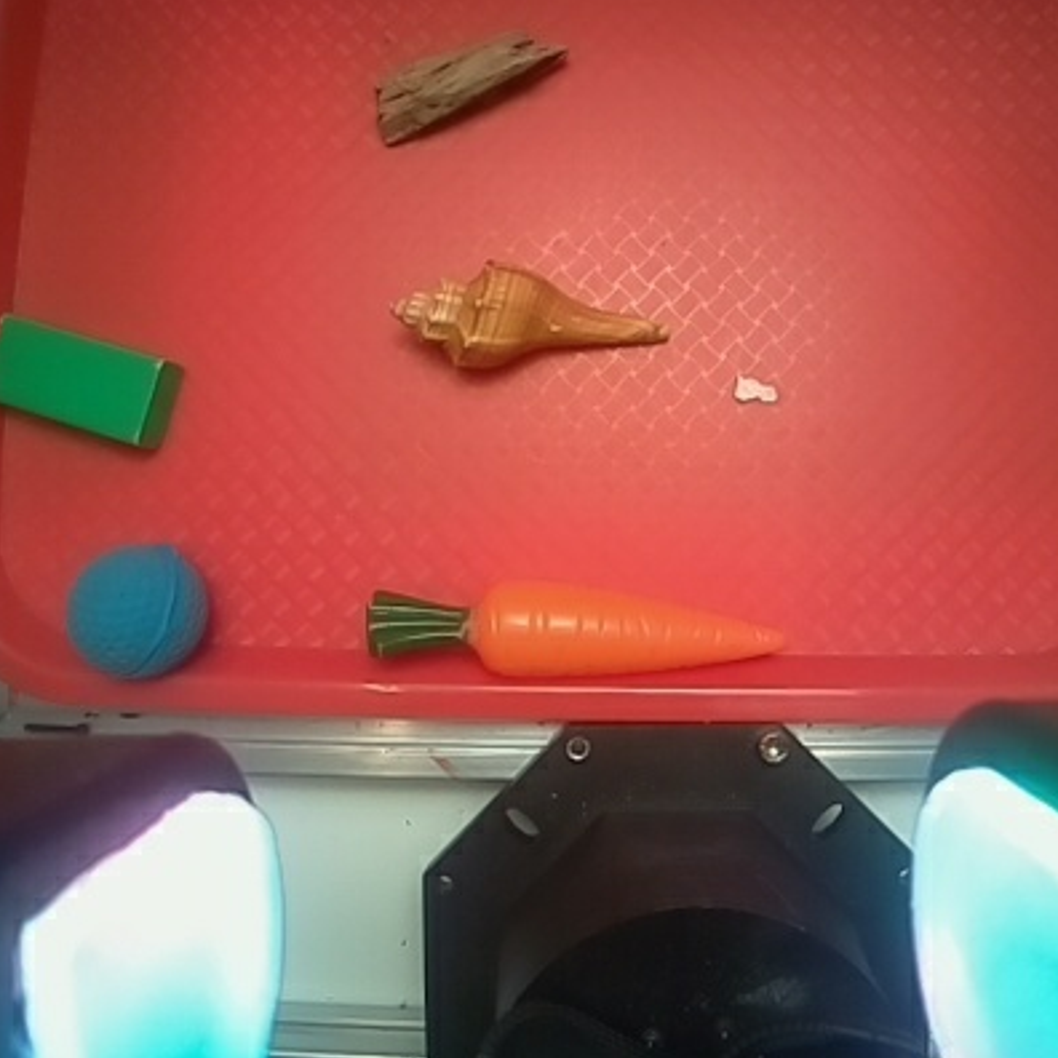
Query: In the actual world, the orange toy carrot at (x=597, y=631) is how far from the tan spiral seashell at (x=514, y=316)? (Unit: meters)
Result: 0.099 m
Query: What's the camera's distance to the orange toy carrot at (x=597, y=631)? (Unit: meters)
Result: 0.264 m
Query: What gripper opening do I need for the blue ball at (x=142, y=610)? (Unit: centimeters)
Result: 4.1 cm
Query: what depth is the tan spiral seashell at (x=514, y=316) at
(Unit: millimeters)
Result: 271 mm
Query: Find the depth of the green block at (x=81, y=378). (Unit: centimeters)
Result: 27.9 cm
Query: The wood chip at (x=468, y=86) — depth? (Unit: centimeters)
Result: 28.8 cm
